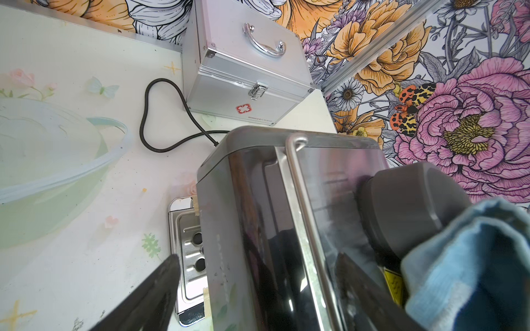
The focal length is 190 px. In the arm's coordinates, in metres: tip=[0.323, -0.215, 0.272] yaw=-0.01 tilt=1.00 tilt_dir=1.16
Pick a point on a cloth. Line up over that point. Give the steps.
Cloth: at (466, 271)
Spot straight below the gripper: (243, 263)
Offset right in the picture ≈ 0.121 m
Offset up in the picture ≈ -0.005 m
Picture right, in the arm's axes = (cos(yaw), sin(yaw)) = (cos(-0.01), sin(-0.01)) = (1.000, -0.010)
Picture up, in the arm's axes = (-sin(yaw), cos(yaw)) = (0.010, 1.000)
Move = offset right × picture right + offset up × picture up = 0.121 × (1.000, -0.010) + (-0.005) × (0.010, 1.000) = (0.121, -0.006) m
Goal = tip + move = (0.323, -0.215) + (0.121, -0.006) = (0.444, -0.221) m
Distance to move = √(0.121² + (-0.006)²) = 0.121 m
Lined up already (within 0.02 m)? 0.121 ≥ 0.02, so no
